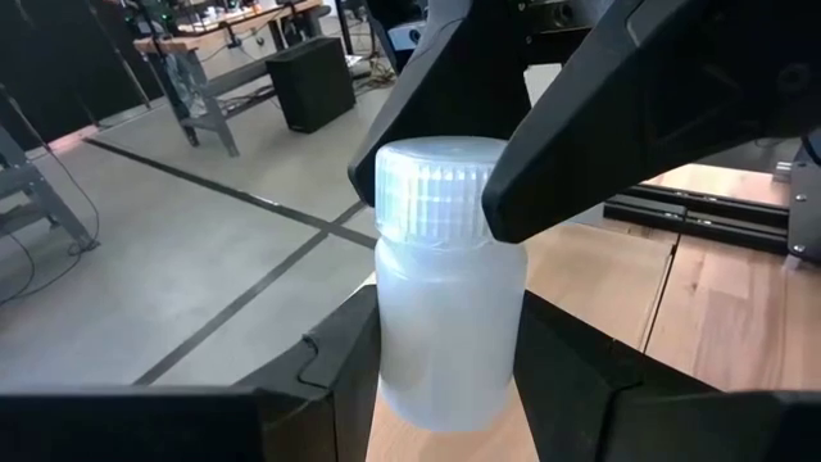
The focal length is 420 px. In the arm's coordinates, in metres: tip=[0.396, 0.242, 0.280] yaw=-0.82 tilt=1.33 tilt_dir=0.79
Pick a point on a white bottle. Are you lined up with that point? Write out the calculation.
White bottle: pixel (449, 271)
Spot straight below the gripper: (451, 307)
Gap right in the image ~ 0.001 m
Gap up in the image ~ -0.015 m, after correcting for the viewing angle (in raw pixels, the point is above the landing spot)
Image right, in the arm's axes = (cos(yaw), sin(yaw)) = (cos(-0.82), sin(-0.82)) = (0.682, -0.731)
Image up, in the arm's axes = (-sin(yaw), cos(yaw)) = (0.731, 0.682)
Move = gap right * image right + gap up * image up = 0.001 * (0.682, -0.731) + (-0.015) * (0.731, 0.682) = (-0.010, -0.011) m
Goal = tip + move = (0.396, 0.242) + (-0.010, -0.011) = (0.386, 0.231) m
Length of the move = sqrt((-0.010)**2 + (-0.011)**2) = 0.015 m
Lined up (within 0.02 m)? 0.015 < 0.02, so yes
